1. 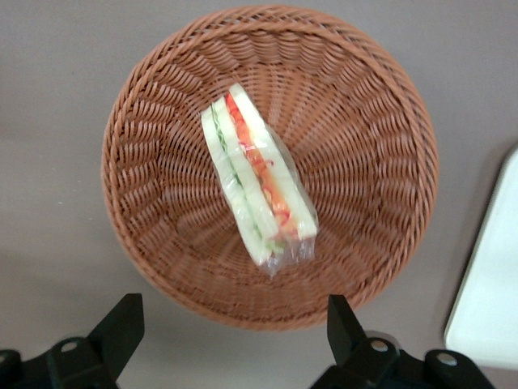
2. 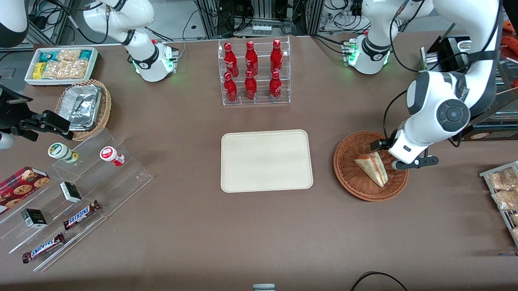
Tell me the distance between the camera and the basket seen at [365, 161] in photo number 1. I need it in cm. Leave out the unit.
30.2
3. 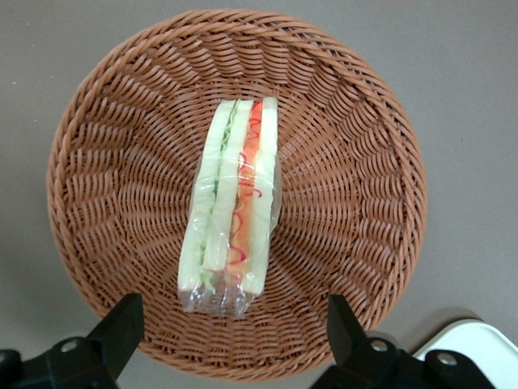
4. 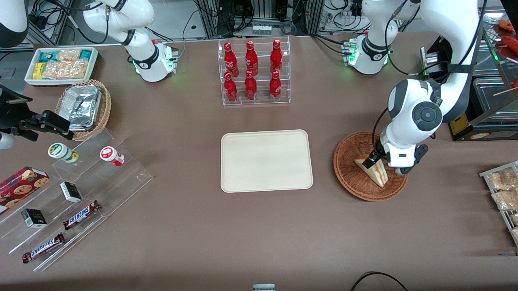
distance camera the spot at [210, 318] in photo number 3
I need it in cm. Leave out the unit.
30.2
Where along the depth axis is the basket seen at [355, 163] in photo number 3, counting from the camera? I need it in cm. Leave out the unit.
27.2
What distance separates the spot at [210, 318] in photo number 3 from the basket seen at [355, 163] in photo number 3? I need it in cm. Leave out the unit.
19.8
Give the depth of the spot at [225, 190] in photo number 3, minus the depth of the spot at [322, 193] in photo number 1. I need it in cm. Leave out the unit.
-12.0
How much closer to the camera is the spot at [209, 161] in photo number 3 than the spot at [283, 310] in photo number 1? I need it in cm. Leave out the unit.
11.7
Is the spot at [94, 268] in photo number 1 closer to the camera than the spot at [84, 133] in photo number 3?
no
